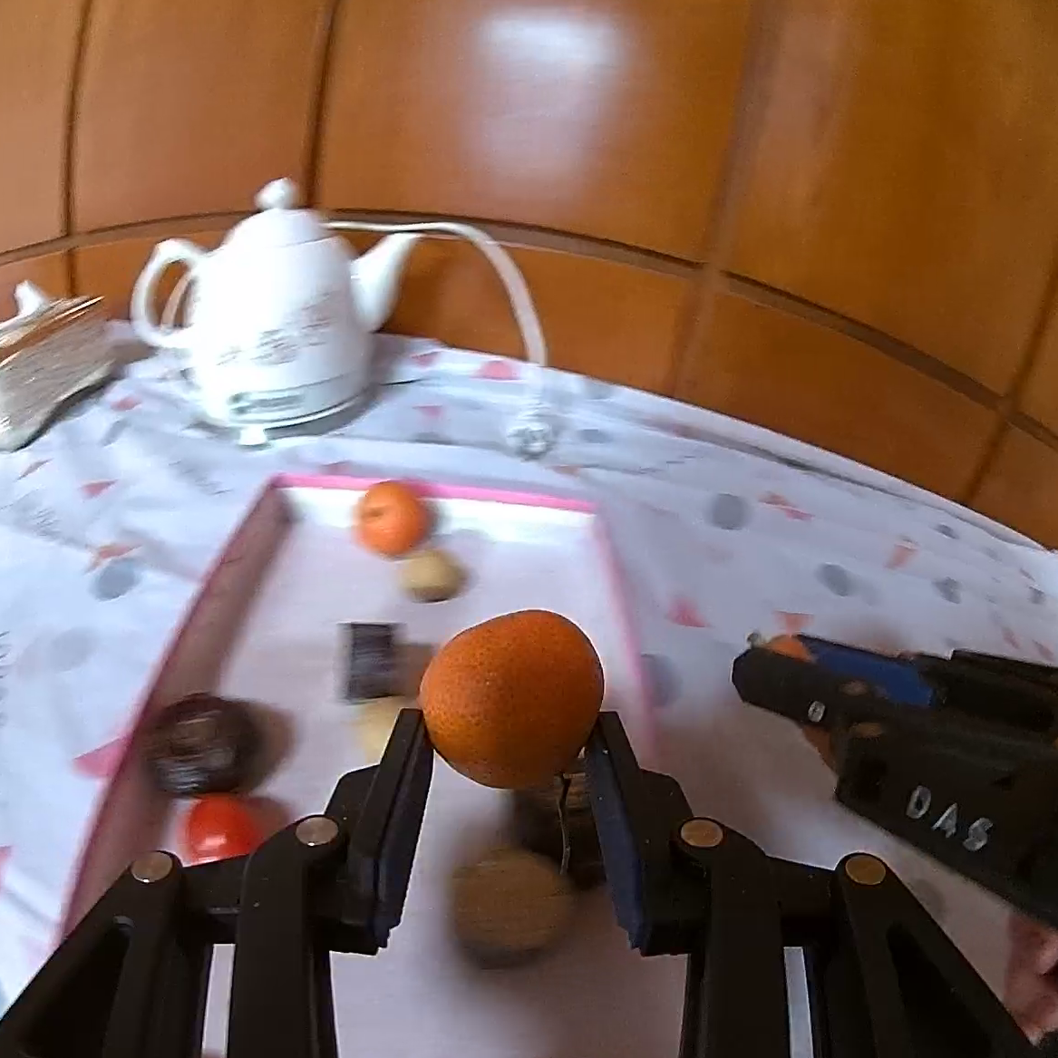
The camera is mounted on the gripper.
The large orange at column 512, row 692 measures 4 cm across.
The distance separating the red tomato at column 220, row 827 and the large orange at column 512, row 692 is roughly 12 cm.
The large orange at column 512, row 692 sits 10 cm from the camera.
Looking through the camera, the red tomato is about 15 cm away.
